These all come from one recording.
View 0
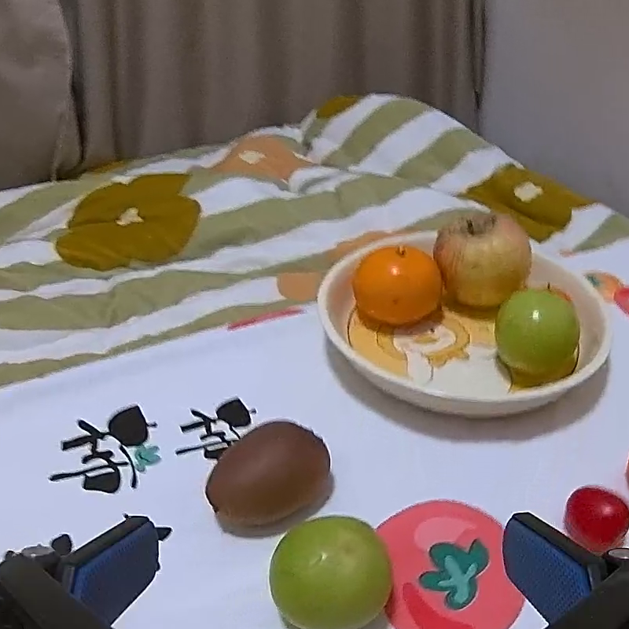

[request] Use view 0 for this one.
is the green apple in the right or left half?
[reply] right
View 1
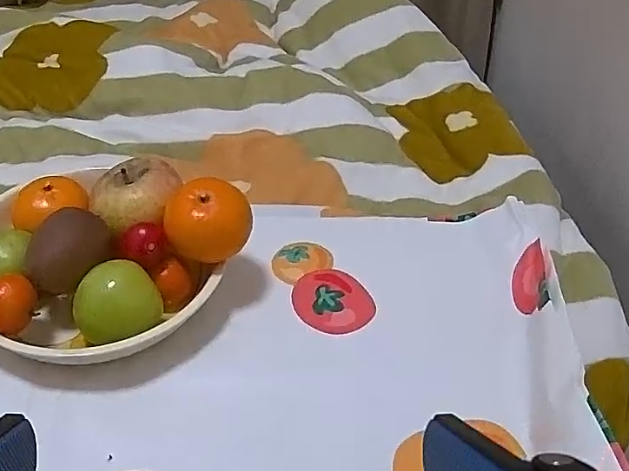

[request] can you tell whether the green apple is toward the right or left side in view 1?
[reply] left
